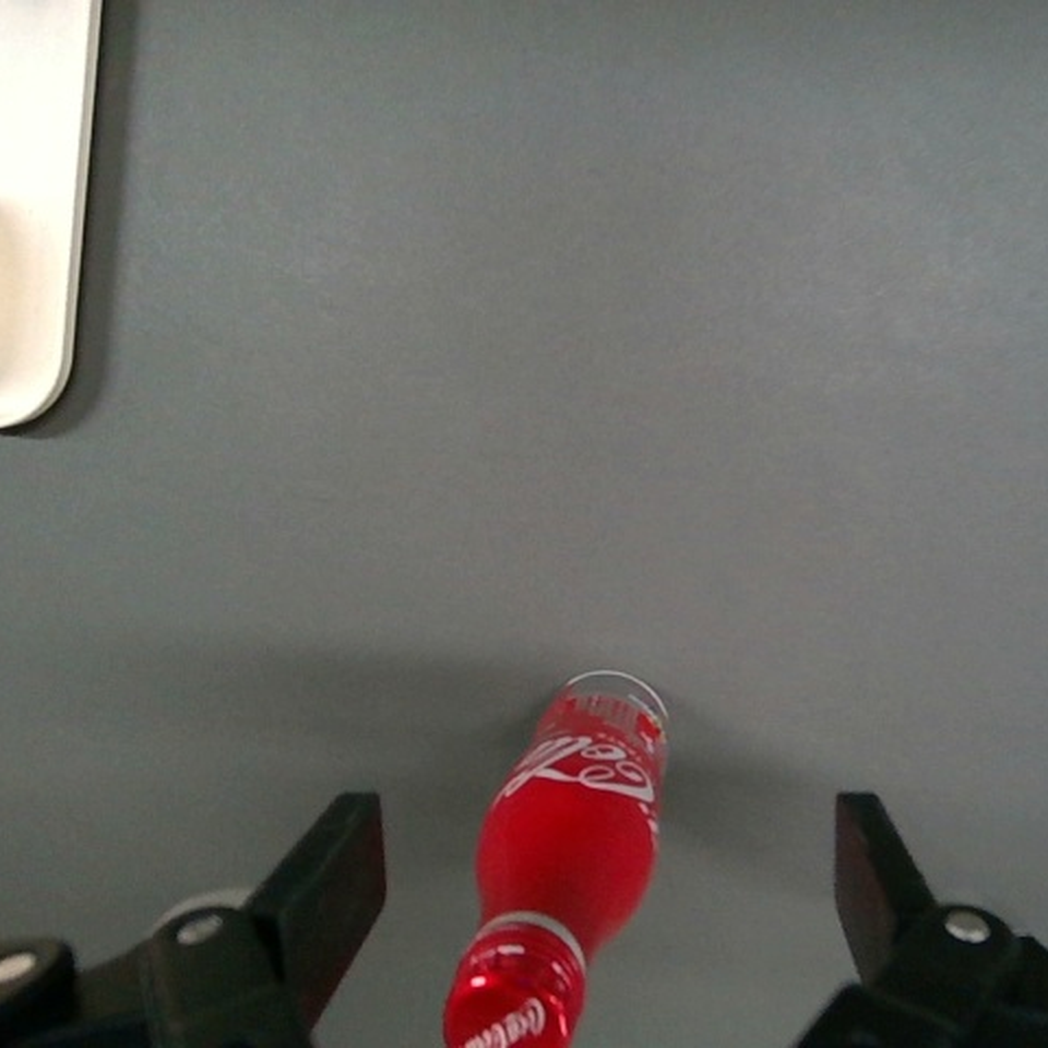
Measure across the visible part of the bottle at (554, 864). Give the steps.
Actual size ~ 4.5 cm
Edge pixels: (476, 849), (649, 884)
Size in pixels = sqrt((649 - 476)**2 + (884 - 849)**2) = 177 px
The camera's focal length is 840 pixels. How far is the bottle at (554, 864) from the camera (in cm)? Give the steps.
Depth = focal length * actual size / size in pixels = 840 * 4.5 / 177 = 21.4 cm
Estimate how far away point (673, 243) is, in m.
0.332
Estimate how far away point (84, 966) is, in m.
0.368
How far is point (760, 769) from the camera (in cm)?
34.6
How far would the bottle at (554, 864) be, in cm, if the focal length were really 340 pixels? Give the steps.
Depth = focal length * actual size / size in pixels = 340 * 4.5 / 177 = 8.6 cm
